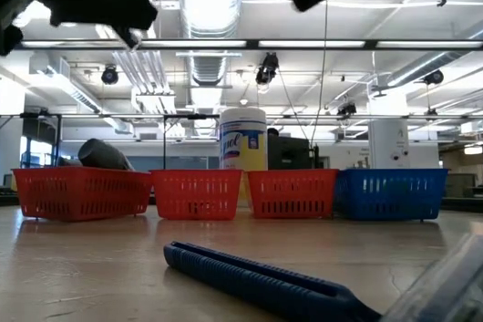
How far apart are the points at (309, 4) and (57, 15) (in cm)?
23.6
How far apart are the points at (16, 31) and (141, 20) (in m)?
0.095
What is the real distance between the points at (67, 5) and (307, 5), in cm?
22.7
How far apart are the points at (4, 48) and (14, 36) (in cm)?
2.0
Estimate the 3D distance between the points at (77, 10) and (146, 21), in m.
0.056
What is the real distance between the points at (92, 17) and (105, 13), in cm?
1.2
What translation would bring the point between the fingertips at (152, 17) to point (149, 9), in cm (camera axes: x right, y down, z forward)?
-0.2, -0.7, 0.0
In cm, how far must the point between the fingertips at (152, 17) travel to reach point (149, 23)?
0.8
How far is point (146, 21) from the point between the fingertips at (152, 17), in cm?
1.0
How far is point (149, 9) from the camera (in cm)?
26.0
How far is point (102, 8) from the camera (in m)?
0.245
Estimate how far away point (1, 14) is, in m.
0.184
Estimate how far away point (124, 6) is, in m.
0.242
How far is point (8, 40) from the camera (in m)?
0.216
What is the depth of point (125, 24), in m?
0.257
